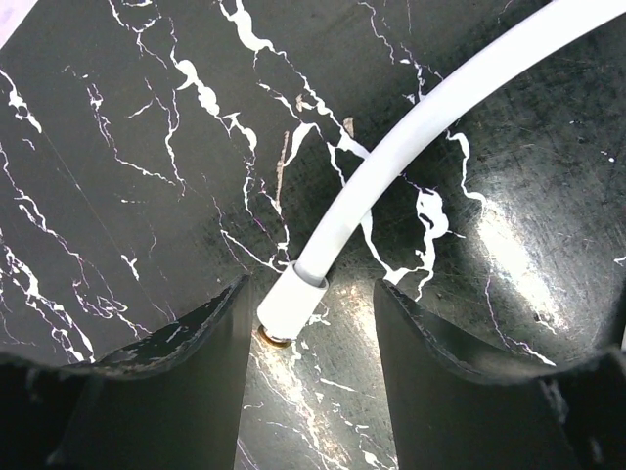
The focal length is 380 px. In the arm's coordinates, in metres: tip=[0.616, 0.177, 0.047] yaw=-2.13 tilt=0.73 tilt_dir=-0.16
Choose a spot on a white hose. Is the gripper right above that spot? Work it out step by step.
White hose: at (563, 20)
Going straight down, the gripper lands at: (325, 277)
Gap right in the picture ≈ 0.078 m
Gap up in the picture ≈ 0.090 m
Picture right, in the arm's axes = (cos(yaw), sin(yaw)) = (cos(-2.13), sin(-2.13)) = (-0.531, -0.848)
Picture up, in the arm's axes = (-sin(yaw), cos(yaw)) = (0.848, -0.531)
Move = gap right × picture right + gap up × picture up = 0.078 × (-0.531, -0.848) + 0.090 × (0.848, -0.531) = (0.035, -0.114) m
Target = tip + move = (0.616, 0.177) + (0.035, -0.114) = (0.651, 0.063) m
Length of the move = √(0.035² + (-0.114)²) = 0.119 m
Lined up (within 0.02 m)? 0.119 ≥ 0.02, so no
